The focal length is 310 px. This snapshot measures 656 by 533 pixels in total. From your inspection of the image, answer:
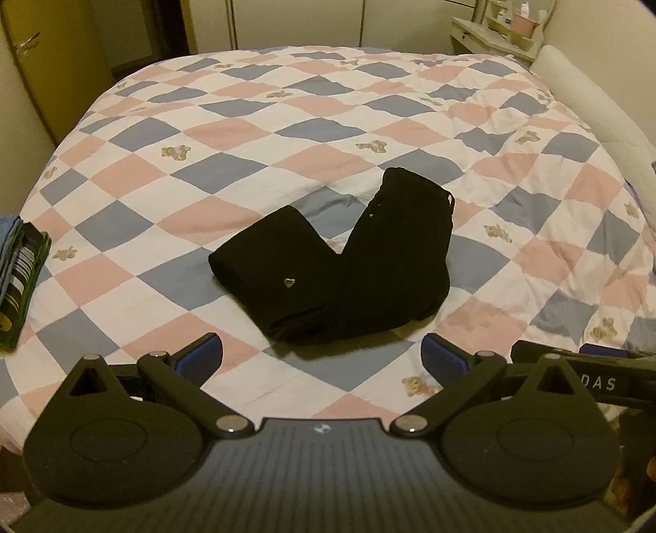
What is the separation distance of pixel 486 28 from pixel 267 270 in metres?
2.10

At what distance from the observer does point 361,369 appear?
398 millimetres

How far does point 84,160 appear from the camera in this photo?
23.39 inches

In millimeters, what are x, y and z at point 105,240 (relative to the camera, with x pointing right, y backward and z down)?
(-450, -502, -48)

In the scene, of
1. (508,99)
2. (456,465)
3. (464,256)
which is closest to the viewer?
(456,465)

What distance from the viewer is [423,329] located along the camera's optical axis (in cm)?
43.6

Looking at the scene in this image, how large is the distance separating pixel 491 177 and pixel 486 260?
0.834 ft

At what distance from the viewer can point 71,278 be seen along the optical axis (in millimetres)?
444

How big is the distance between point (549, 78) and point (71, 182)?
5.853 ft

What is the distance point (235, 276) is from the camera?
423 millimetres

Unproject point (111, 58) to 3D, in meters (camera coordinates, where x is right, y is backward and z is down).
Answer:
(-2.361, -2.122, -2.250)

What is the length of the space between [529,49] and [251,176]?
5.632 ft

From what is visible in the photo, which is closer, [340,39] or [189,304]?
[189,304]

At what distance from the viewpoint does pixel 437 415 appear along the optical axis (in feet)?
0.21

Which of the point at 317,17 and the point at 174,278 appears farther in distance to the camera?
the point at 317,17

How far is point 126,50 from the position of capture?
6.987ft

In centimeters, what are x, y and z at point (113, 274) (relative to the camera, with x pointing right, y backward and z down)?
(-39.1, -46.1, 1.9)

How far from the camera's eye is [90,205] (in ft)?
1.76

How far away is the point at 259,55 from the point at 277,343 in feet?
3.52

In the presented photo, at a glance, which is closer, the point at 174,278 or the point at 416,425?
the point at 416,425

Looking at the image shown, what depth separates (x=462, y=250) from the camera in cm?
51.9

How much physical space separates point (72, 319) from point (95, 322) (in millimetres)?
62

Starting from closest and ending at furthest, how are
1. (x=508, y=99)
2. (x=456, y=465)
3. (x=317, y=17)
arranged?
(x=456, y=465) → (x=508, y=99) → (x=317, y=17)
